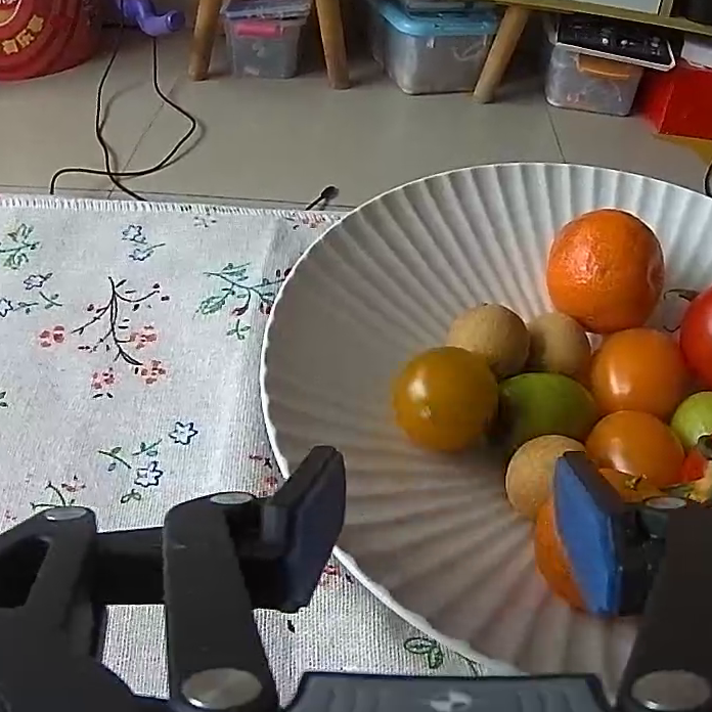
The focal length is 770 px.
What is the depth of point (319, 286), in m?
0.228
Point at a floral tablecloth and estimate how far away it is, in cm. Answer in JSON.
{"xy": [12, 350], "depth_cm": 23.8}
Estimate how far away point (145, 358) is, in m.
0.246
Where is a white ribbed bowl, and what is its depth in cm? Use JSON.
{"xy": [370, 329], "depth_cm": 23.2}
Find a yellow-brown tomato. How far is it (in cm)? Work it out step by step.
Location: (444, 398)
Endpoints: (391, 399), (497, 399)
Size in pixels = 497 - 391 = 106 px
Physical size: about 2.8 cm
Depth = focal length * physical size / size in pixels = 770 * 2.8 / 106 = 20.3 cm
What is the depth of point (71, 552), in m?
0.082
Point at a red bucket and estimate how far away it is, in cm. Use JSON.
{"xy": [23, 2], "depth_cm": 97.7}
